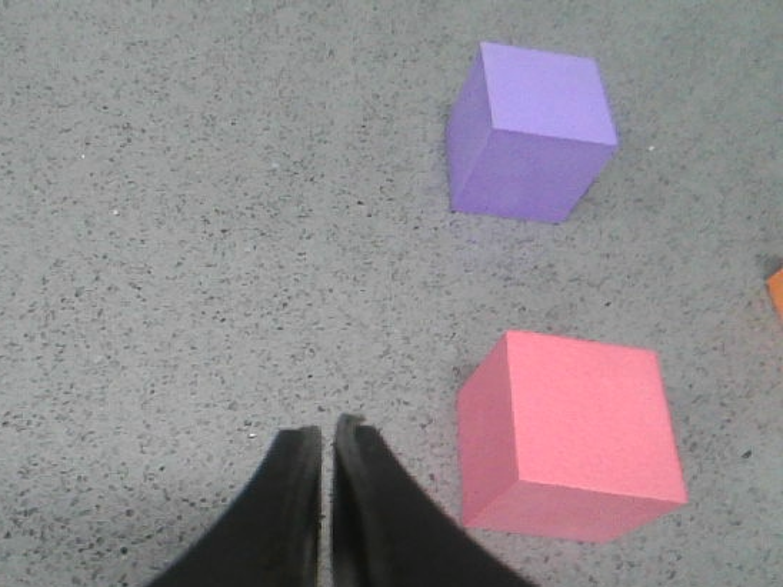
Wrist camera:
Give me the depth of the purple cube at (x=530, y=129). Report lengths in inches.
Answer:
12.7 inches
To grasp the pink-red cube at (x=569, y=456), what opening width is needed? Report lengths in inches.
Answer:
3.1 inches
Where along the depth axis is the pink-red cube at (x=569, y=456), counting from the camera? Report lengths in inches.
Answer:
9.4 inches
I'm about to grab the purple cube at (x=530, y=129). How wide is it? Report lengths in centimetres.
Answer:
9.2 centimetres
